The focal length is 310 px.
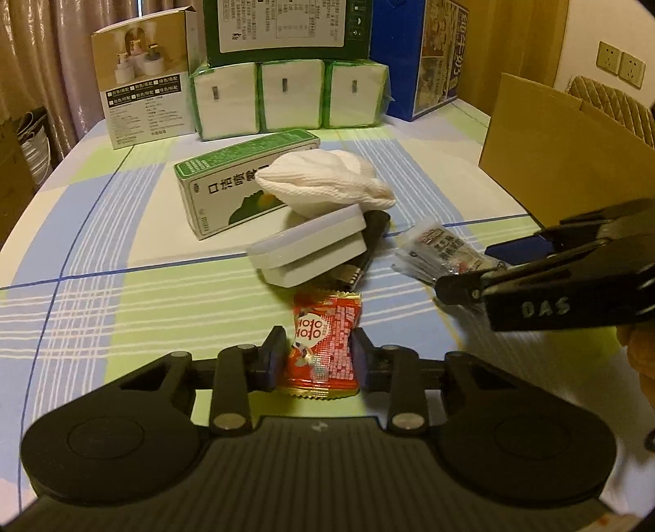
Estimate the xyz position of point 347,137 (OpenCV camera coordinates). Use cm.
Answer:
(3.4, -15.7, 36.8)

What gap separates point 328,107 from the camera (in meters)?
0.362

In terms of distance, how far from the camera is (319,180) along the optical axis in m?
0.174

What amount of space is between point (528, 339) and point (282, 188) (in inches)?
7.50

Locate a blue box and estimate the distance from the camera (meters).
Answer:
(417, 57), 0.352 meters

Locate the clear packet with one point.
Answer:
(438, 251)

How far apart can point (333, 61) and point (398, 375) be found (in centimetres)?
36.8

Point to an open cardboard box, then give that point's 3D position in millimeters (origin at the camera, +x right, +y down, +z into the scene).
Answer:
(565, 151), at (229, -102, 205)

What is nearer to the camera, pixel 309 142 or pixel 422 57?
pixel 309 142

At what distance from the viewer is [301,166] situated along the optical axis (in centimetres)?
18.4

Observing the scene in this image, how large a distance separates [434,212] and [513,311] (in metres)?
0.173

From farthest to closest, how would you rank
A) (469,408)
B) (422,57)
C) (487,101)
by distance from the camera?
(487,101) → (422,57) → (469,408)

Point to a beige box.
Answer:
(143, 82)

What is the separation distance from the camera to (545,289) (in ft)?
0.301

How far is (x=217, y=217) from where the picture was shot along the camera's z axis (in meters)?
0.222

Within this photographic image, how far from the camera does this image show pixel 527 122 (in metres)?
0.239

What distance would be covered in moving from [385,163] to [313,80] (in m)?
0.141

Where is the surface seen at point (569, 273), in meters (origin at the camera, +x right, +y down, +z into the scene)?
(0.096, 0.005, 0.090)

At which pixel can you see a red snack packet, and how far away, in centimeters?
(323, 346), 15.3 centimeters

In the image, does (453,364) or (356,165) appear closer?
(453,364)

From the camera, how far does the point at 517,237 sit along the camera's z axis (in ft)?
0.812

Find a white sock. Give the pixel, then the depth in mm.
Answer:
[327,184], 174 mm

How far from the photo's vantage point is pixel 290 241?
0.158m
